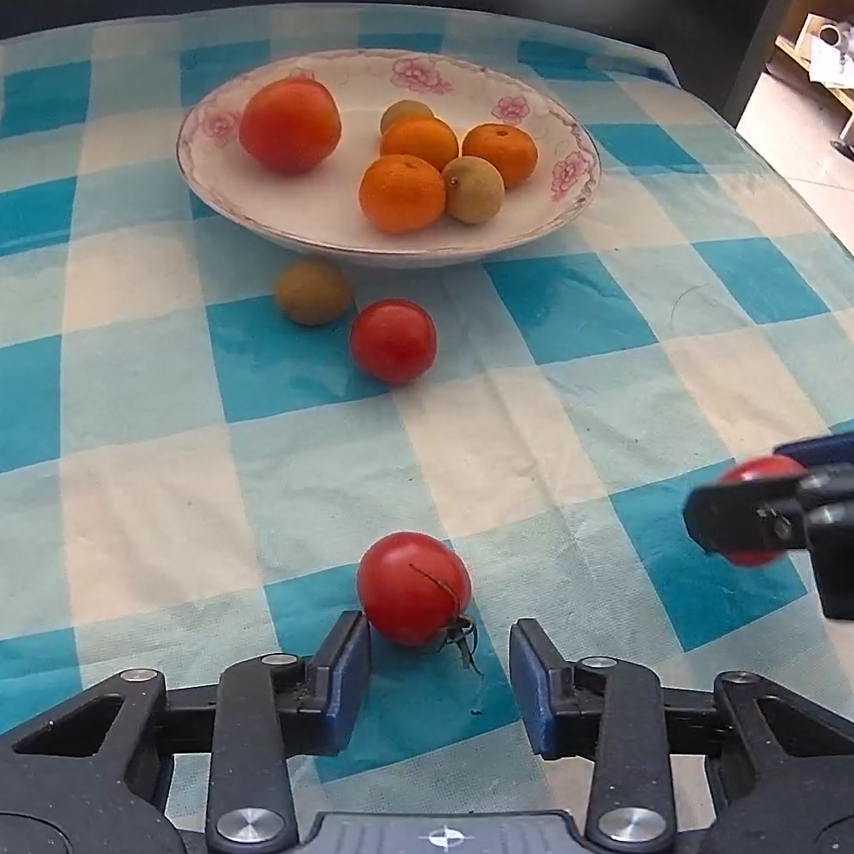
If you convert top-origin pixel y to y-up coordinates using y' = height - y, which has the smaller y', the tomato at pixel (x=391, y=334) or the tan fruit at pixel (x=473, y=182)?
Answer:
The tomato.
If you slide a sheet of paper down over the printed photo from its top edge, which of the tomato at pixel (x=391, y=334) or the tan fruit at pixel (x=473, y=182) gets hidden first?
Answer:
The tan fruit.
